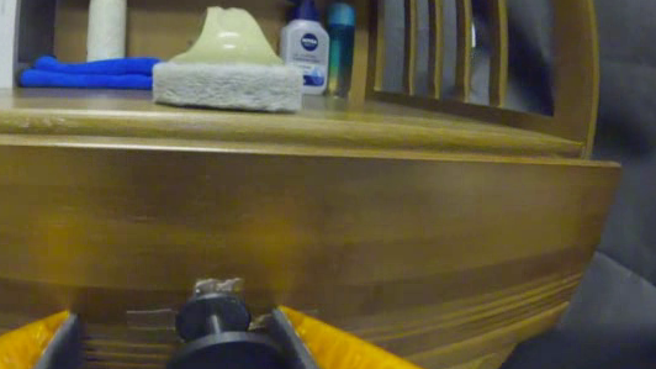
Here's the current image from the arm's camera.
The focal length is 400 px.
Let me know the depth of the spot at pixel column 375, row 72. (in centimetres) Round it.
52 cm
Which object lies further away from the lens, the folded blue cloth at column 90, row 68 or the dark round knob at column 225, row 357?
The folded blue cloth
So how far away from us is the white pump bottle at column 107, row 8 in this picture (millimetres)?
348 mm
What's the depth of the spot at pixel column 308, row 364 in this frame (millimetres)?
110 mm
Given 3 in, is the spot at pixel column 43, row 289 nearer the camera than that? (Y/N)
N
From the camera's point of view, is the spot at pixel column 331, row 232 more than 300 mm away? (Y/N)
N
